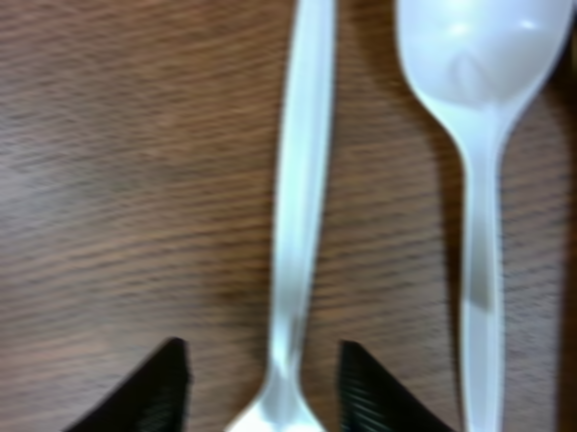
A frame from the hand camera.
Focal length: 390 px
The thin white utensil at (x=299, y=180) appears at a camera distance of 10.2 centimeters.
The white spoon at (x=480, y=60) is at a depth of 9.2 centimeters.
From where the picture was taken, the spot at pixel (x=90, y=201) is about 10.1 centimeters away.
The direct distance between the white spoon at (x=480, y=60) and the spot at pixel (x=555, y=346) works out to 8.7 centimeters.
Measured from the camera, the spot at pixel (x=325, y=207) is 10.5 centimeters away.
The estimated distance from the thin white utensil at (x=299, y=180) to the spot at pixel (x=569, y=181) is 7.2 centimeters.
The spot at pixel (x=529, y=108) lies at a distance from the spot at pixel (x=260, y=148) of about 6.9 centimeters.
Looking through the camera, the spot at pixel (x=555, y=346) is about 12.0 centimeters away.
